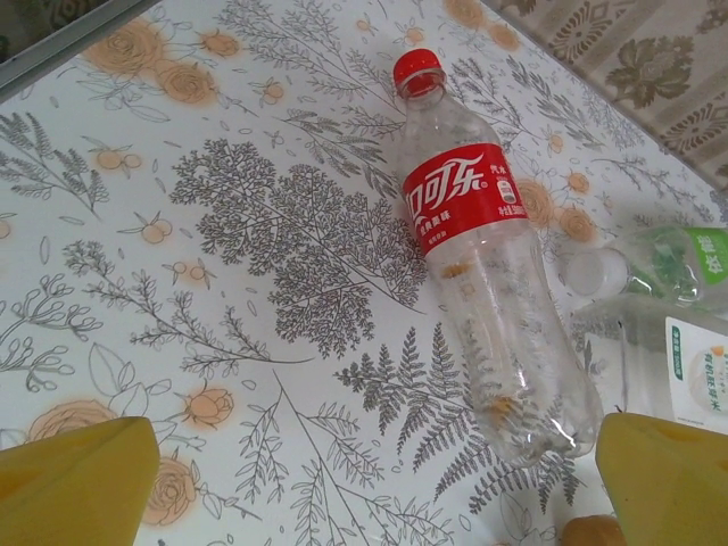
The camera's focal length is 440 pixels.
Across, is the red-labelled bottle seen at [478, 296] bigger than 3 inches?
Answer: No.
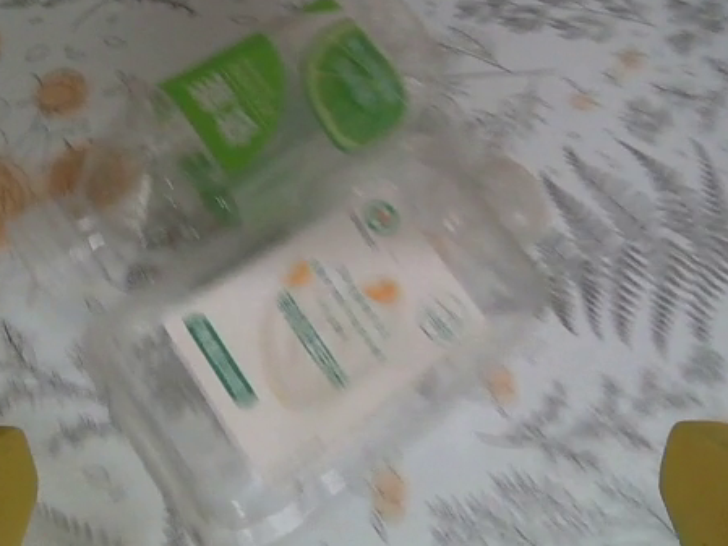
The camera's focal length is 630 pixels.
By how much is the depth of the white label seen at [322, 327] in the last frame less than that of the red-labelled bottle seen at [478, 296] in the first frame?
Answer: 1.2 inches.
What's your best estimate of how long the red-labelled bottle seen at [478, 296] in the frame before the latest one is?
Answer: 9.3 inches.
